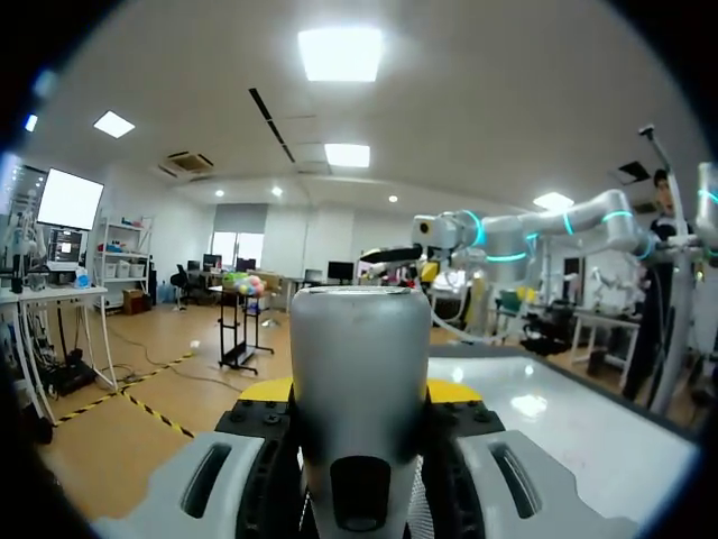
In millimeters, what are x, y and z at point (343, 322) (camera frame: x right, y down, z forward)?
(-6, 14, 73)

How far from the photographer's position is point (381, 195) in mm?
4350

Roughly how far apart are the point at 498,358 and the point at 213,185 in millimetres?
5049

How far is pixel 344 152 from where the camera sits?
9.591 ft

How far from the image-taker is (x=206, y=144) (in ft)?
7.784

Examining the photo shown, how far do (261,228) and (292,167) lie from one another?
1.843 metres

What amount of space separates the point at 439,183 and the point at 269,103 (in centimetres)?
291.0

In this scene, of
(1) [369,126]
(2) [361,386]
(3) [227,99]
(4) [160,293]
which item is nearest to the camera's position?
(2) [361,386]

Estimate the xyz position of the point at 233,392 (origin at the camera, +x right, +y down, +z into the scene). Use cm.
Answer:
(-100.8, 88.7, 148.1)

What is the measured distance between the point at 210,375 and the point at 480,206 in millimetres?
4963

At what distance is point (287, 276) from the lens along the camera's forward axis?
4.787m

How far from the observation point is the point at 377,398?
7.2 centimetres

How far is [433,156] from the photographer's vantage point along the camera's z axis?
111.23 inches

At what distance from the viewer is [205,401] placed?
1.236 meters

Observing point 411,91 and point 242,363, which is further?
point 242,363

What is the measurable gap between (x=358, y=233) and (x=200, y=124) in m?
3.634

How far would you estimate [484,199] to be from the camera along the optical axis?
401.0 cm

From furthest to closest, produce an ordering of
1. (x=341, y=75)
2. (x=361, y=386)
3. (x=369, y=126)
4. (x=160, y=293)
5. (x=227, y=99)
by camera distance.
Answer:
(x=160, y=293)
(x=369, y=126)
(x=227, y=99)
(x=341, y=75)
(x=361, y=386)

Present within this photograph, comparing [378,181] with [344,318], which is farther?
[378,181]

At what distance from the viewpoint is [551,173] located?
7.868 feet

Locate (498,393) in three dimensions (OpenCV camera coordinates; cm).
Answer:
(26.4, 22.8, 37.3)

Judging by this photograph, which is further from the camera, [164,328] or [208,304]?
[208,304]

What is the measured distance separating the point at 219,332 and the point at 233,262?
241.7 cm
